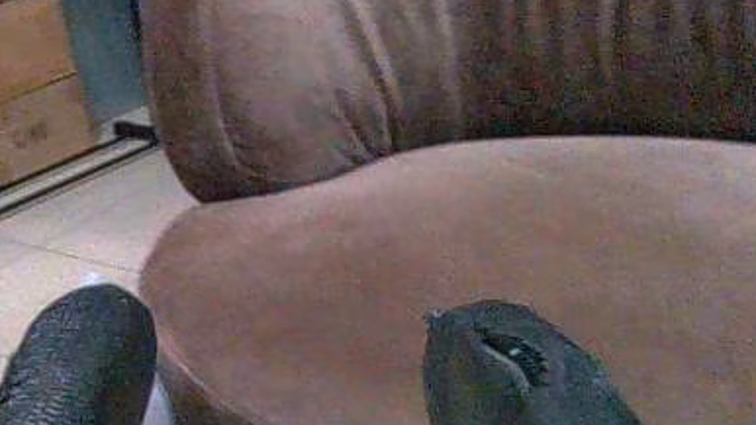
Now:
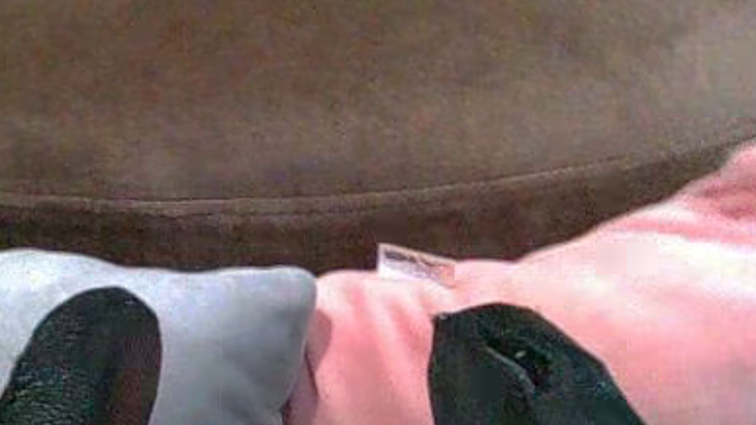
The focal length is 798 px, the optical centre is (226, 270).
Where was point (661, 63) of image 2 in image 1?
out of view
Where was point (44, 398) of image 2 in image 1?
on the gripper
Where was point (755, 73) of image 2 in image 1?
out of view
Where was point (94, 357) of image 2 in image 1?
on the gripper
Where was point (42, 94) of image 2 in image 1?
hidden
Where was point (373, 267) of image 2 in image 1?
out of view
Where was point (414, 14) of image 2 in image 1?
out of view
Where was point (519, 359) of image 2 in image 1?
on the gripper
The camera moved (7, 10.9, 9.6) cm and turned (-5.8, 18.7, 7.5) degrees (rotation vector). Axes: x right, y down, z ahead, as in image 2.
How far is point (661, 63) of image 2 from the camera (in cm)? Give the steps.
In image 1: out of view, so can't triangulate
Depth by eye ≈ 37.0 cm
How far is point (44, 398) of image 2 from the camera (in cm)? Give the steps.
In image 1: it moves with the camera, so can't triangulate
Depth by eye ≈ 7.1 cm
